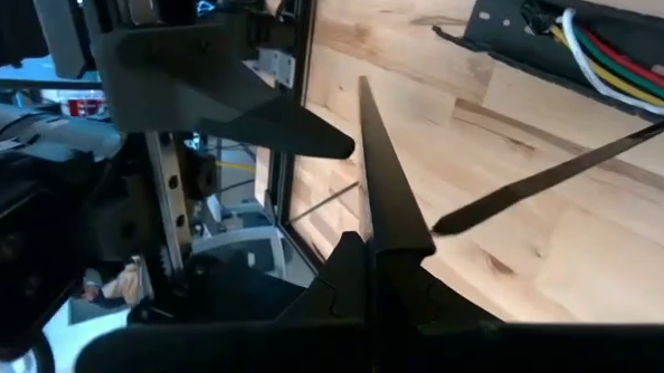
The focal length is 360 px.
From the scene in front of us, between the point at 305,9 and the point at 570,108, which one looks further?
the point at 305,9

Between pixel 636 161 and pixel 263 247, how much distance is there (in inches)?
63.90

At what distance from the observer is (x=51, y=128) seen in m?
0.165

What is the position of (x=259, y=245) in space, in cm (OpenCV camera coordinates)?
(-34.4, 28.1, 173.9)

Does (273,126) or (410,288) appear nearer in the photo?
(410,288)

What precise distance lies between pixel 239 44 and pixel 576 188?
18.62 inches

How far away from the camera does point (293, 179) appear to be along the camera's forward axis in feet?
2.353

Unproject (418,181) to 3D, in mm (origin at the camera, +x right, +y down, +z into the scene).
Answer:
(103, -6, 429)

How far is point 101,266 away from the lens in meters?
0.161

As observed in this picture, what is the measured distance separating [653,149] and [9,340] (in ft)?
1.167

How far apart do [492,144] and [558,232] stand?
0.097 meters

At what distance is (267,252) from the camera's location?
1.758m

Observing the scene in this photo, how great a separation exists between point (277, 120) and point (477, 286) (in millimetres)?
334

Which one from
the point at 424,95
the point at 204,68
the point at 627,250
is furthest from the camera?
the point at 424,95

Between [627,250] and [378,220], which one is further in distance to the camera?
[627,250]

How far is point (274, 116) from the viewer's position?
4.85 inches

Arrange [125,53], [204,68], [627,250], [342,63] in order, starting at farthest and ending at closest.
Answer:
[342,63] → [627,250] → [204,68] → [125,53]

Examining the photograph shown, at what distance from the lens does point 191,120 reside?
4.81 inches

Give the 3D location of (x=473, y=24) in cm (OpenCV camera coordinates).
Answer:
(13.4, -15.4, 33.9)

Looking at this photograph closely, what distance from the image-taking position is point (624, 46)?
0.240 m

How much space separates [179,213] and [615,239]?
0.301 meters

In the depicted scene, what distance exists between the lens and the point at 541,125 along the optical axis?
0.984 ft

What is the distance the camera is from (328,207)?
61.8 centimetres
